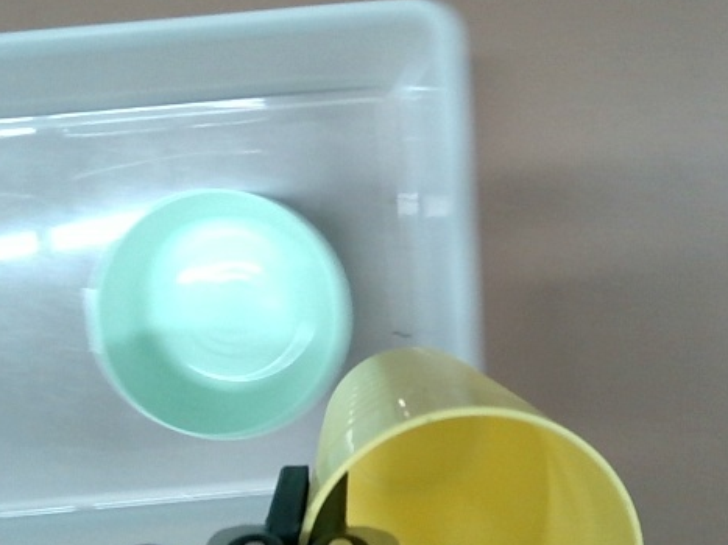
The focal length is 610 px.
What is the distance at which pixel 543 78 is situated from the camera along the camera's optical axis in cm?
32.9

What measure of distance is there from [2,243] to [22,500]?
14.5cm

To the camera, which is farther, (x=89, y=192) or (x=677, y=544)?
(x=677, y=544)

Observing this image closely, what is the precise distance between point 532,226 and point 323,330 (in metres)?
0.128

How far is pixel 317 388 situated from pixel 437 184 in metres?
0.130

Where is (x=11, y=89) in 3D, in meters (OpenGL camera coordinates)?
(-0.159, 0.083, -0.270)

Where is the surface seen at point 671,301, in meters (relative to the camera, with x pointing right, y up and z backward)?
(0.173, -0.017, -0.344)

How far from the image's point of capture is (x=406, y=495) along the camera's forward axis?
21.1 cm

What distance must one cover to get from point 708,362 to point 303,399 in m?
0.233

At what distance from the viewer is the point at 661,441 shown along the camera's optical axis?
35.1 cm

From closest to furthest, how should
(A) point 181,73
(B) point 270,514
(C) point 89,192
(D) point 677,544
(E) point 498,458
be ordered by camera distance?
(B) point 270,514, (E) point 498,458, (A) point 181,73, (C) point 89,192, (D) point 677,544

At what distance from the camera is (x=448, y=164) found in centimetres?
24.1

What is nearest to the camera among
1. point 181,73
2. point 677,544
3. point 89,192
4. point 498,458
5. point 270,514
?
point 270,514

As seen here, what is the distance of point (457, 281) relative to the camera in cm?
24.2

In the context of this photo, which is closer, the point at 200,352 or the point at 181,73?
the point at 181,73

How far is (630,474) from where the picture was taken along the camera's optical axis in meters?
0.351

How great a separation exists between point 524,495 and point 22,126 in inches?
11.76

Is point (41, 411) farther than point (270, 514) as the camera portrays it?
Yes

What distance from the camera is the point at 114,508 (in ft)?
1.092

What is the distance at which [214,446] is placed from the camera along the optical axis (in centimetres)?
33.4

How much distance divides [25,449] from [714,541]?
40.6 cm

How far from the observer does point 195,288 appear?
1.069 ft

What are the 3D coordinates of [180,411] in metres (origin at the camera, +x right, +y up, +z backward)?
(-0.096, -0.073, -0.309)
